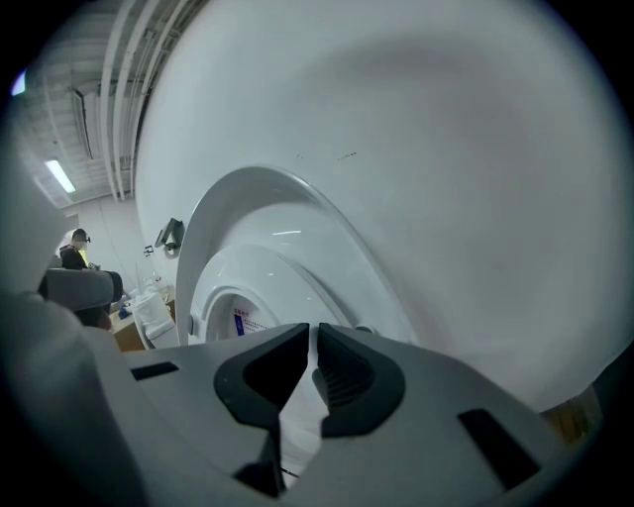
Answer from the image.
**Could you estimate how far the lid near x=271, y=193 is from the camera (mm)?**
Roughly 157mm from the viewpoint.

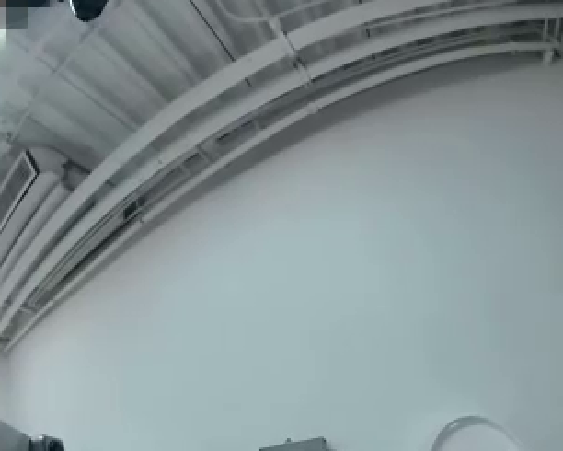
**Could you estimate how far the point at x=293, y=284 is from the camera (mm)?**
Roughly 1203mm from the viewpoint.

